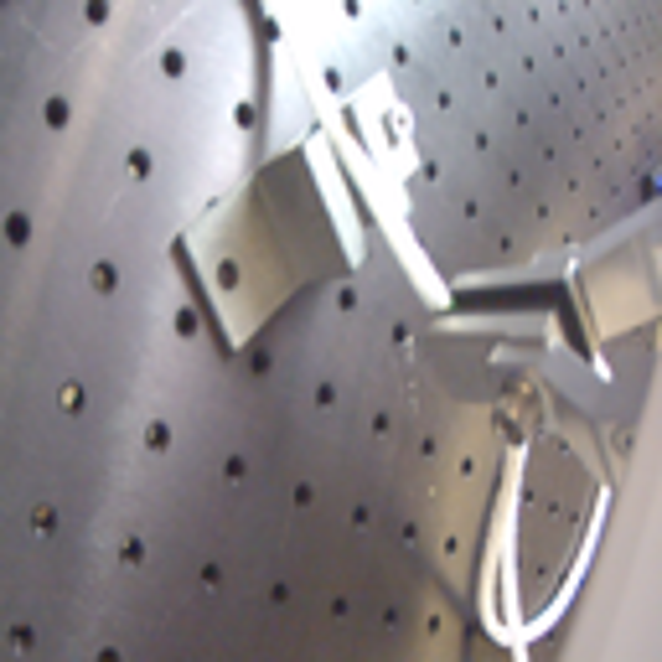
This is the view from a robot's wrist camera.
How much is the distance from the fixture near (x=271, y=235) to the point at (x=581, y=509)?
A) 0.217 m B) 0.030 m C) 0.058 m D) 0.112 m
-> A
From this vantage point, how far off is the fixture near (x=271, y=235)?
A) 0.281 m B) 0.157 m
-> B
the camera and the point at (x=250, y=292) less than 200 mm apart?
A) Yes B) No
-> A
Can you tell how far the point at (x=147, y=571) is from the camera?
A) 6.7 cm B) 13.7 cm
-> B
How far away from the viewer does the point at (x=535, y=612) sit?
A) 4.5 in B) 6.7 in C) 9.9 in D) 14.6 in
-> C
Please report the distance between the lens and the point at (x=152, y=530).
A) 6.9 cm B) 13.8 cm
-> B
